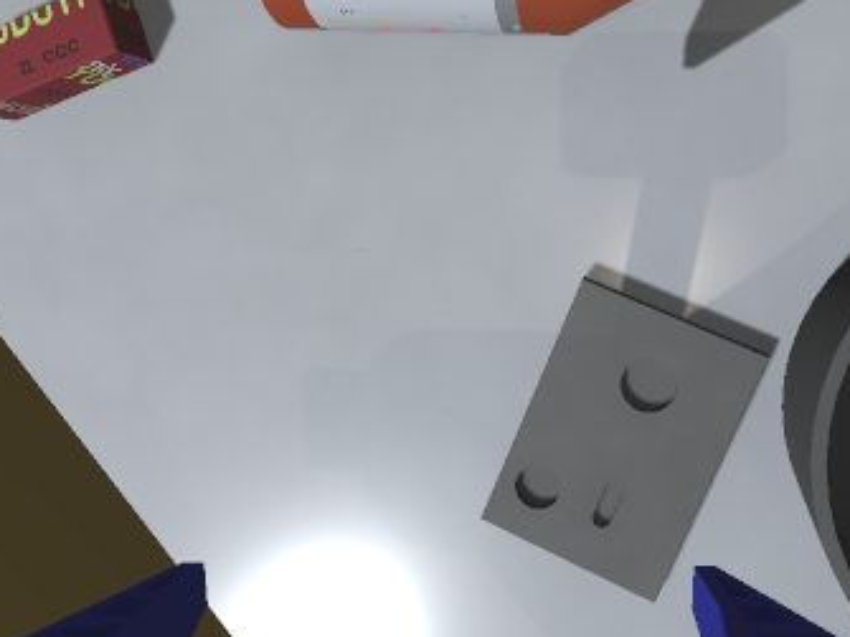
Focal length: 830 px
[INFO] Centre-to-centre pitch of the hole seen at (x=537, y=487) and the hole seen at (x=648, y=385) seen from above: 0.05 m
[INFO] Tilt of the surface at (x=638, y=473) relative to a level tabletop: 1 degree
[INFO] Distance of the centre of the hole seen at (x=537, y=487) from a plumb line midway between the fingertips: 0.03 m
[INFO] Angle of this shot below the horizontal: 73 degrees
